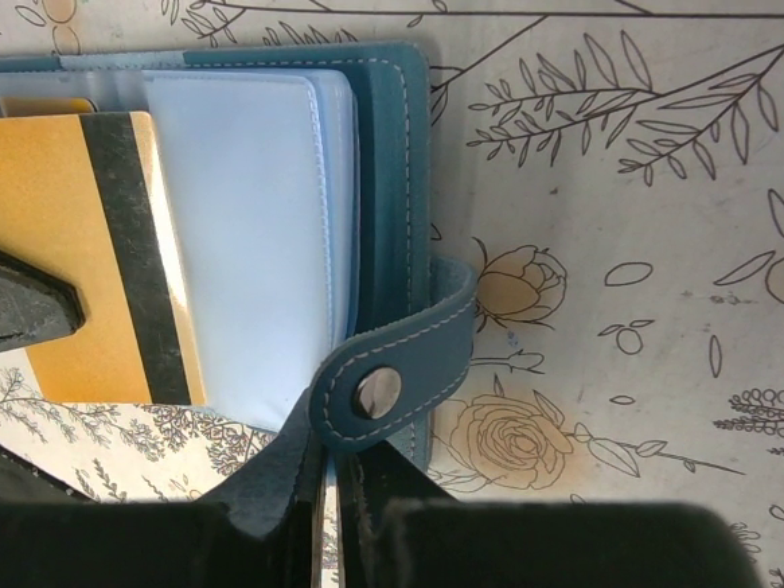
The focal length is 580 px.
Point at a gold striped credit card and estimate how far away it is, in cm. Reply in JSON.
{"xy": [62, 174], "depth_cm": 14.4}
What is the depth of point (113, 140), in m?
0.14
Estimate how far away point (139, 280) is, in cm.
15.7
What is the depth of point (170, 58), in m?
0.13
